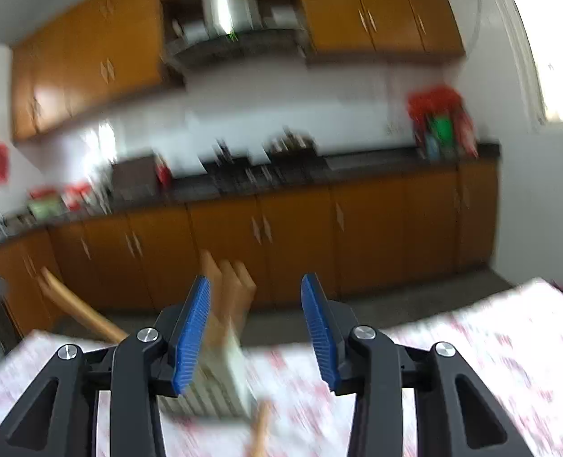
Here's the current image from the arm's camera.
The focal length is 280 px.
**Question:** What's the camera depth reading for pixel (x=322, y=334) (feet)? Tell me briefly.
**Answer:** Pixel (x=322, y=334) has a depth from the camera of 0.3 feet.

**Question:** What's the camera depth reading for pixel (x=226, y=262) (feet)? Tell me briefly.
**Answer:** Pixel (x=226, y=262) has a depth from the camera of 4.9 feet.

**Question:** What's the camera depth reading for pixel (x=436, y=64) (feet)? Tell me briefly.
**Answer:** Pixel (x=436, y=64) has a depth from the camera of 5.2 feet.

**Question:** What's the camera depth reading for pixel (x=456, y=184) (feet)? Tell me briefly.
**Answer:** Pixel (x=456, y=184) has a depth from the camera of 4.5 feet.

